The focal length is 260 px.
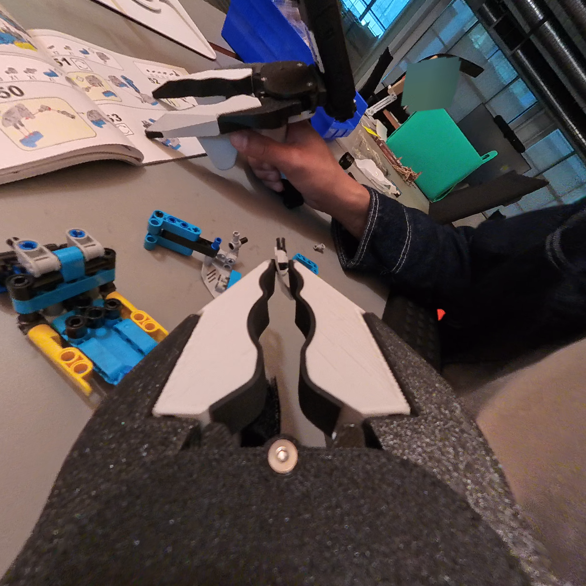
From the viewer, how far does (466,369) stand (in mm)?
362

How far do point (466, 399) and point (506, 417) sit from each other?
0.09 metres

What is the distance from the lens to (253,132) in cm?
24.3

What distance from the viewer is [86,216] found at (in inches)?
6.22

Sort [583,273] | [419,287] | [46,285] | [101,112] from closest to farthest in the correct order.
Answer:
[46,285] → [101,112] → [583,273] → [419,287]

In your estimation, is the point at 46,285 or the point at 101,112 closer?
the point at 46,285

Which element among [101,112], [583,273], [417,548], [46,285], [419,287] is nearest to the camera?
[417,548]

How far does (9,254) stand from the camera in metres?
0.11

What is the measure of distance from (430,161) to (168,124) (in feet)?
4.58

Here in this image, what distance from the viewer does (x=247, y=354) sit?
7.9cm

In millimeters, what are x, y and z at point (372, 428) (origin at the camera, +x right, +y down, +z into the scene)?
(18, 31, 62)

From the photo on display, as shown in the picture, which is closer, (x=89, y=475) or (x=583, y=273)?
(x=89, y=475)

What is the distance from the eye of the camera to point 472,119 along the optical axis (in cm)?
500.2

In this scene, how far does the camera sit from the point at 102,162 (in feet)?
0.60

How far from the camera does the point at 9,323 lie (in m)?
0.11

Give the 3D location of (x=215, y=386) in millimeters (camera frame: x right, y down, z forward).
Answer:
(-21, 24, 69)

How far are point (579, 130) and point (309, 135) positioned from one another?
22.824ft

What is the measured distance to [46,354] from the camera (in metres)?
0.12

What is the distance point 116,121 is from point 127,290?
157 mm

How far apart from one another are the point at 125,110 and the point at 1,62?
82 mm

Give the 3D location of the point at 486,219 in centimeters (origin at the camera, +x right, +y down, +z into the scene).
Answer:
(333.4, -129.2, 457.5)

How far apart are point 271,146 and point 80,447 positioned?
0.27 m

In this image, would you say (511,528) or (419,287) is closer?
(511,528)
